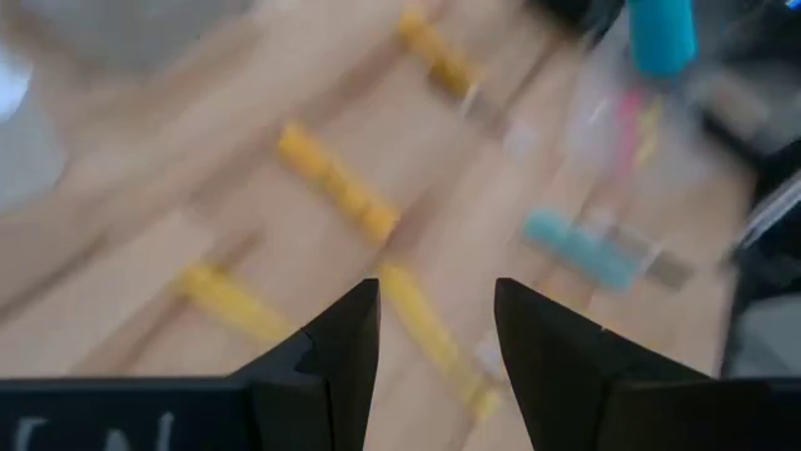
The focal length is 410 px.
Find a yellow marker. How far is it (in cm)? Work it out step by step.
Location: (479, 396)
Endpoints: (381, 265), (491, 414)
Size in pixels = sqrt((491 - 381)**2 + (414 - 265)**2) = 185 px
Real size ~ 14.3 cm
Depth = focal length * real size / size in pixels = 410 * 14.3 / 185 = 31.7 cm
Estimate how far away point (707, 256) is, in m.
0.479
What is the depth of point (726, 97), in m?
0.581
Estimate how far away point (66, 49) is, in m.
0.315
